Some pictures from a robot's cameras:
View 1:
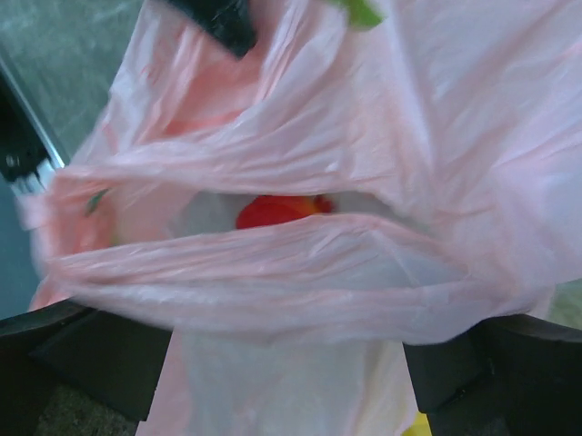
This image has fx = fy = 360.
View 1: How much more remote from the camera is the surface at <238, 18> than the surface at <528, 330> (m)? The range offset of the surface at <238, 18> beyond the surface at <528, 330> is 0.075m.
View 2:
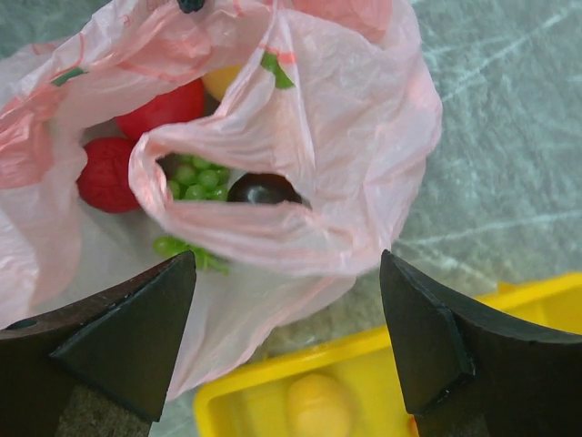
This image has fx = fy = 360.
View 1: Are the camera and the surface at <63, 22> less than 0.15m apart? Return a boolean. false
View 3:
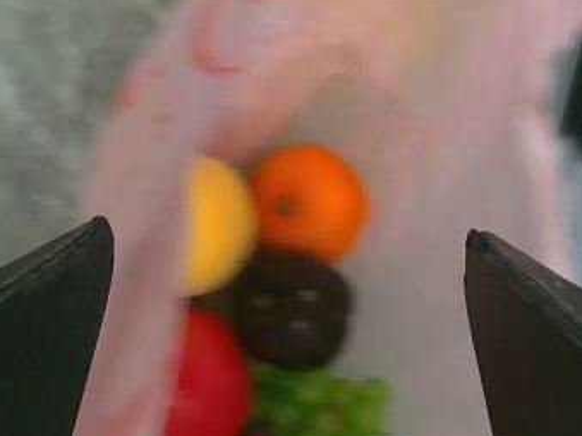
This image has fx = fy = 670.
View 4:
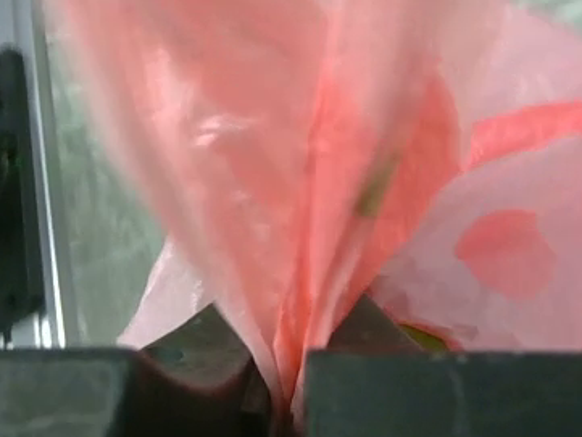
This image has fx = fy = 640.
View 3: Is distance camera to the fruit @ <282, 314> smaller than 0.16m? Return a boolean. false
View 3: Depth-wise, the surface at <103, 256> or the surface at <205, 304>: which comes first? Between the surface at <103, 256> and the surface at <205, 304>, the lens is nearest to the surface at <103, 256>.
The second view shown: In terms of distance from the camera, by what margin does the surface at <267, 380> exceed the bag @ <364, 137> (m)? Along the optical axis, the surface at <267, 380> lies beyond the bag @ <364, 137> by 0.071m.
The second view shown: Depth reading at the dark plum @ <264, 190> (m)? The dark plum @ <264, 190> has a depth from the camera of 0.303m.
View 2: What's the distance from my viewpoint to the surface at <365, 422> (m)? Looking through the camera, the surface at <365, 422> is about 0.357m away.
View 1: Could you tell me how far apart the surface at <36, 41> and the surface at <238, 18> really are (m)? Straight-line distance, the surface at <36, 41> to the surface at <238, 18>: 0.354m.
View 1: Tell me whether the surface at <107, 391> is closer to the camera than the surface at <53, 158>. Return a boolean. true
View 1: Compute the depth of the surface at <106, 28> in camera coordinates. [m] Along the camera's viewing axis, the surface at <106, 28> is 0.341m out.
